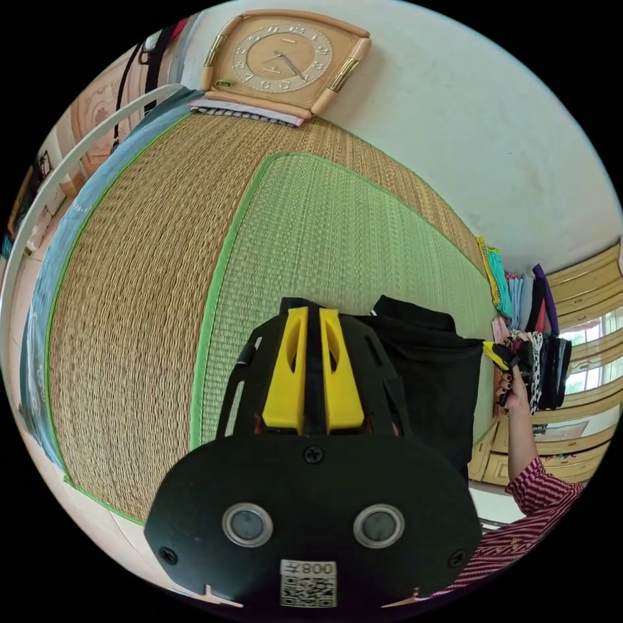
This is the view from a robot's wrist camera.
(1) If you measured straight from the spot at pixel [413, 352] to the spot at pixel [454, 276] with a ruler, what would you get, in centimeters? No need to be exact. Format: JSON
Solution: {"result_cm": 29}
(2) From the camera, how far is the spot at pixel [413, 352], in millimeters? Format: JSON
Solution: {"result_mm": 255}
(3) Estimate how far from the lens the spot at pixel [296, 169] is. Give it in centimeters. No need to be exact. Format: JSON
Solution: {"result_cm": 23}
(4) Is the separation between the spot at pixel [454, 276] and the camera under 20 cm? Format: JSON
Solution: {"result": false}
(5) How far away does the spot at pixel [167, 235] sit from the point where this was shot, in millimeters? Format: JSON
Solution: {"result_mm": 146}
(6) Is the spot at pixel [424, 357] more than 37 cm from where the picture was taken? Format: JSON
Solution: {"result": false}
